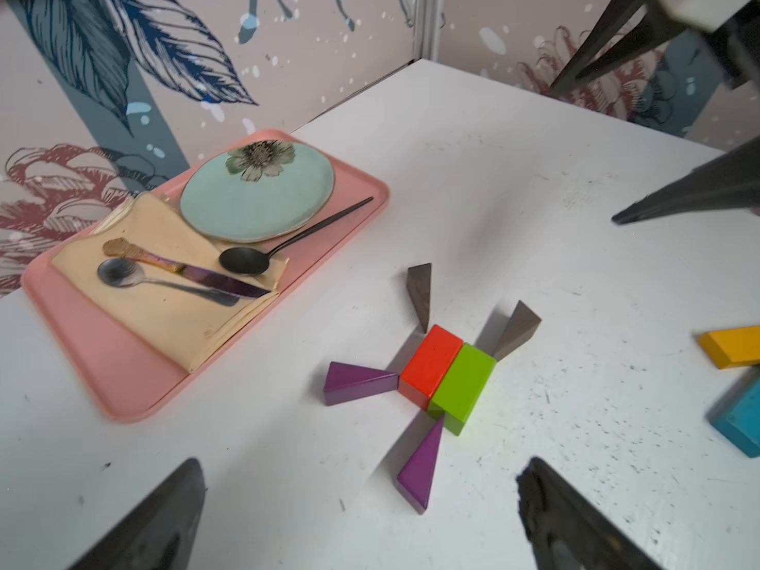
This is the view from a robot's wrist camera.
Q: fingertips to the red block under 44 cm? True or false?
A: true
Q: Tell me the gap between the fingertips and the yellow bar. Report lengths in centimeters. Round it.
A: 40
